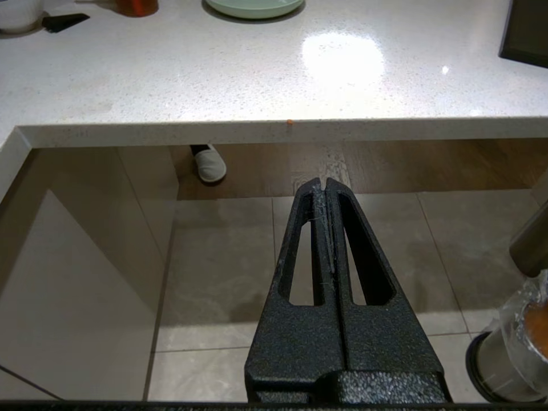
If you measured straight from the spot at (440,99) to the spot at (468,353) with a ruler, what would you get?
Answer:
~0.921 metres
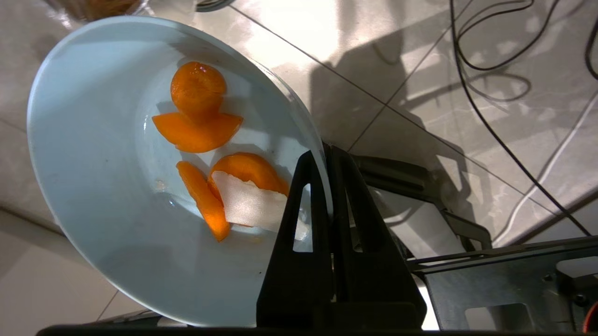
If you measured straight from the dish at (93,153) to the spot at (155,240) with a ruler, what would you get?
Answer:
~0.046 metres
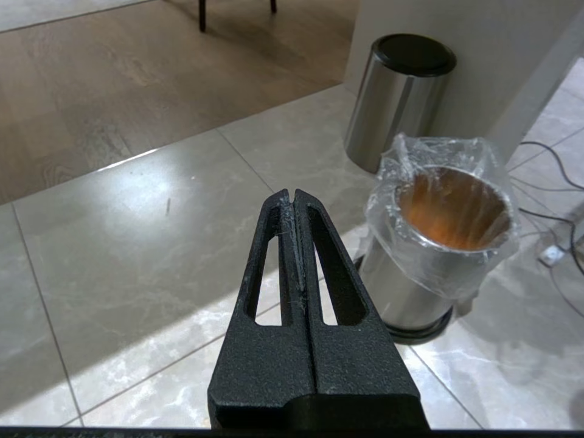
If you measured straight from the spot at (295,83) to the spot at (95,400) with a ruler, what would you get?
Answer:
~1.204 metres
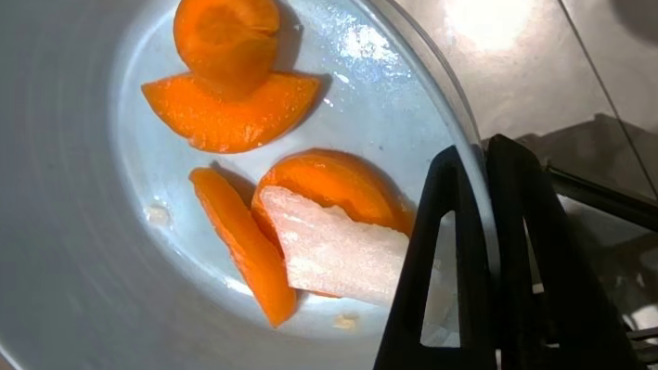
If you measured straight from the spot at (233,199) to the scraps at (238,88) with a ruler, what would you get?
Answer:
~0.028 metres
